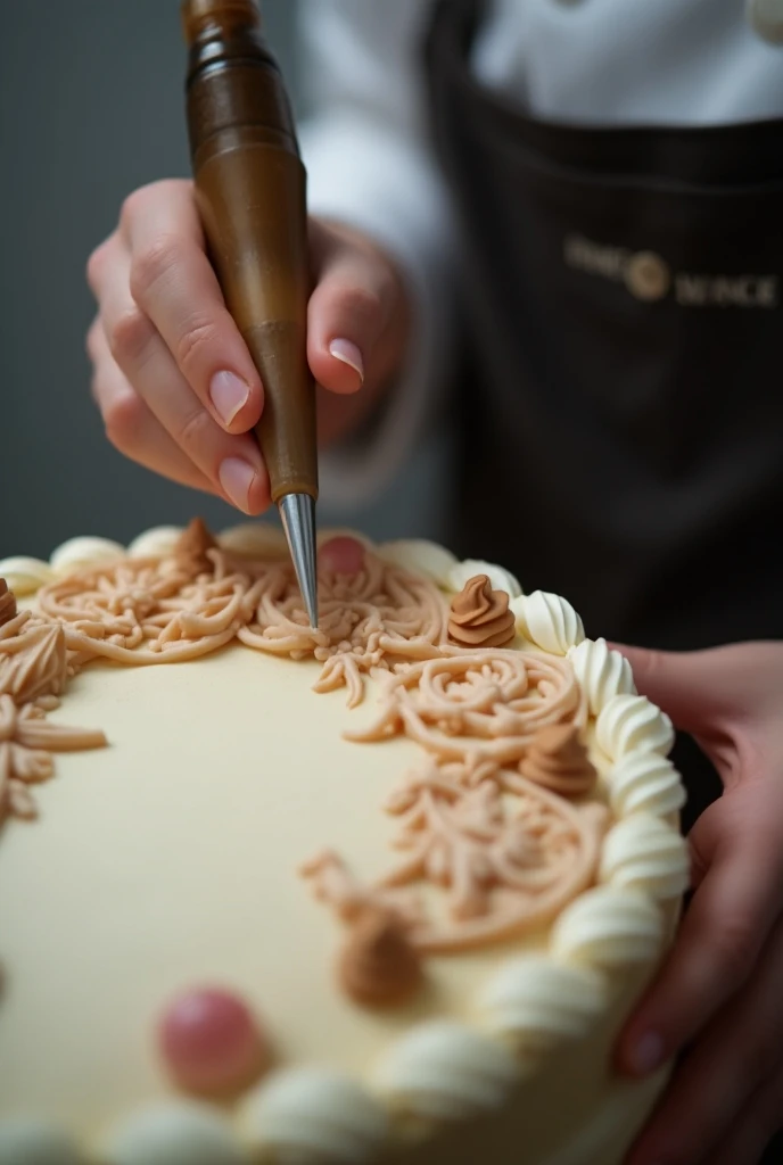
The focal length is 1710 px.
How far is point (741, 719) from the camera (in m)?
0.457
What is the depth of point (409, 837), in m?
0.375
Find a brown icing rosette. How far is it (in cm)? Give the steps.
Location: (379, 961)
Endpoints: (371, 907), (385, 1006)
Span in the image = √((385 - 371)² + (1006 - 907)²) = 100 px
Actual span ≈ 2.0 cm
Distance = focal length · actual span / span in the image = 1710 · 2.0 / 100 = 34.2 cm
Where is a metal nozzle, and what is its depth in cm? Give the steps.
Location: (302, 546)
Endpoints: (294, 494), (314, 626)
Span in the image = √((314 - 294)² + (626 - 494)²) = 134 px
Actual span ≈ 3.3 cm
Distance = focal length · actual span / span in the image = 1710 · 3.3 / 134 = 42.1 cm
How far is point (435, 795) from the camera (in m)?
0.386
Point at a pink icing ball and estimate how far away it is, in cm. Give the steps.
Location: (212, 1042)
Endpoints: (175, 1000), (247, 1085)
Span in the image = √((247 - 175)² + (1085 - 1000)²) = 111 px
Actual span ≈ 2.2 cm
Distance = focal length · actual span / span in the image = 1710 · 2.2 / 111 = 33.9 cm
